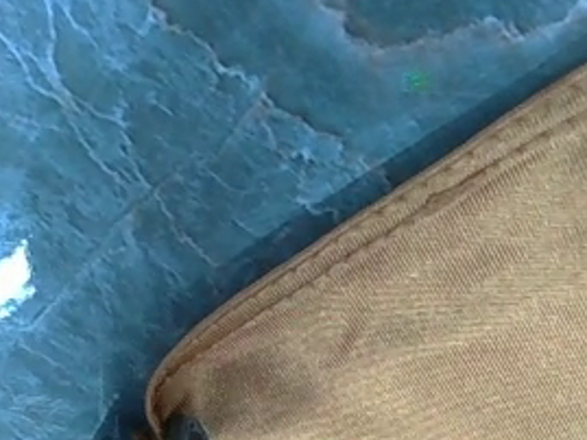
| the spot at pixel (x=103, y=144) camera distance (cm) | 12.1 |
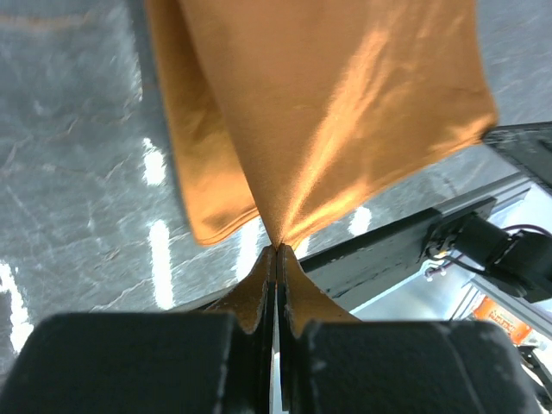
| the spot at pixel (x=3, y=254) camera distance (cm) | 15.5 |
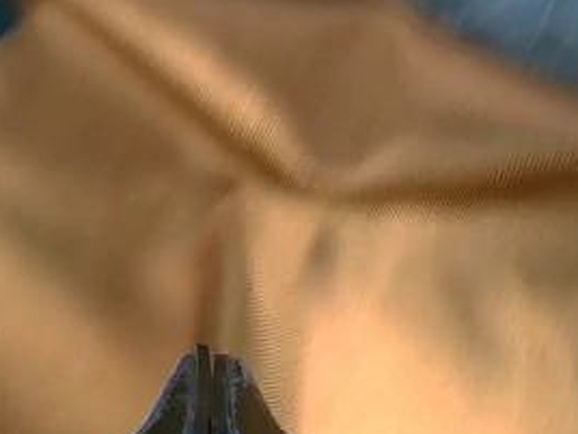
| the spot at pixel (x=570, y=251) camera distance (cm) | 12.8 |
